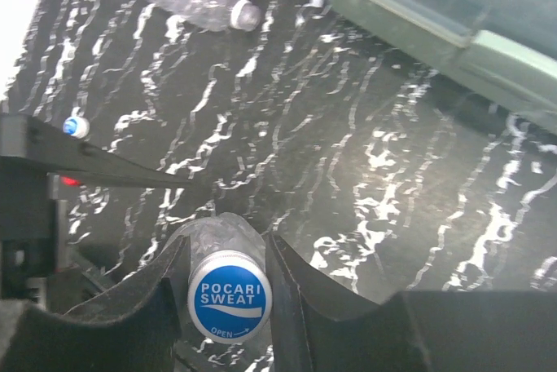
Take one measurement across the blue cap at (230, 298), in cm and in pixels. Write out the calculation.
Real span ≈ 3.1 cm
Edges: (230, 250), (230, 343)
Span in the image = 343 − 250 = 93 px
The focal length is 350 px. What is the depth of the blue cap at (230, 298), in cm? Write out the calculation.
Distance from the camera = focal length × real span / span in the image = 350 × 3.1 / 93 = 11.7 cm
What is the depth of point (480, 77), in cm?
30.0
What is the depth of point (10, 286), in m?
0.187
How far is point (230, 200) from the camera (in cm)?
44.4
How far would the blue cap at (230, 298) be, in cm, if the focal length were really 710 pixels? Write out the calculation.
Distance from the camera = focal length × real span / span in the image = 710 × 3.1 / 93 = 23.7 cm
